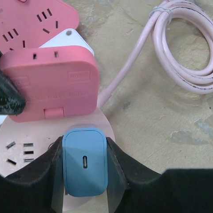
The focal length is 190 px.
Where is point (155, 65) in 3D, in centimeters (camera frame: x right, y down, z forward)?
(5.3, -4.5, 21.8)

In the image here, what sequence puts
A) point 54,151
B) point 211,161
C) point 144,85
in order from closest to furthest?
point 54,151 → point 211,161 → point 144,85

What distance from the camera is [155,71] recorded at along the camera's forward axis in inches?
8.51

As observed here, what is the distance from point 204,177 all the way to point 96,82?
0.10m

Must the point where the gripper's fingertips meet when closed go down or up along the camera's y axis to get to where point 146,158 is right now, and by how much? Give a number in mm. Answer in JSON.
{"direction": "down", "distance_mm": 22}

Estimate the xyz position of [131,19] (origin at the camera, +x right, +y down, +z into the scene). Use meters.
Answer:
(0.030, -0.106, 0.239)

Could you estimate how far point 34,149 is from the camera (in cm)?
15.2

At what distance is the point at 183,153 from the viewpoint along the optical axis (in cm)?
18.9

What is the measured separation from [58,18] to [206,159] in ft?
0.67

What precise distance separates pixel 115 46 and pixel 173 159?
0.454 ft

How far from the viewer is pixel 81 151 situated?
118mm

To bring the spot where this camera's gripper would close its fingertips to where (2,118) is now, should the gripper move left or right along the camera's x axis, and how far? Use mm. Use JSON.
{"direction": "left", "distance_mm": 86}

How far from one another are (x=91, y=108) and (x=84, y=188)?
0.06m

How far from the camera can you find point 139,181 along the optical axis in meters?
0.06

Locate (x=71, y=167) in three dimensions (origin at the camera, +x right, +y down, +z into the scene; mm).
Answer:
(-22, 37, 116)

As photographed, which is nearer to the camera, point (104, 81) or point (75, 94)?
point (75, 94)

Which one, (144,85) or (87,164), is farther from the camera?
(144,85)

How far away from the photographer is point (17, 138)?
15.0cm

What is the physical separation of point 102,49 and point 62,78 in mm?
125

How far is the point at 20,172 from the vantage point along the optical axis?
0.254 ft

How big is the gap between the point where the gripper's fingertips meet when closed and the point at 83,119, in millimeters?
23

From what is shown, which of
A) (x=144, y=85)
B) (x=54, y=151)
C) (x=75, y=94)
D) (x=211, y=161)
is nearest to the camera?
(x=54, y=151)

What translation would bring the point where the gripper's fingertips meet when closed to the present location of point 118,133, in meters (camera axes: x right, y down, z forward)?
(0.028, 0.000, 0.051)

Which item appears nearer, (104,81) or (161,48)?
(161,48)

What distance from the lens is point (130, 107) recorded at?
8.09 inches

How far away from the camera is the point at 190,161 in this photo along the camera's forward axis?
0.610 ft

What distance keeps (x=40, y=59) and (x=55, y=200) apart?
7.8cm
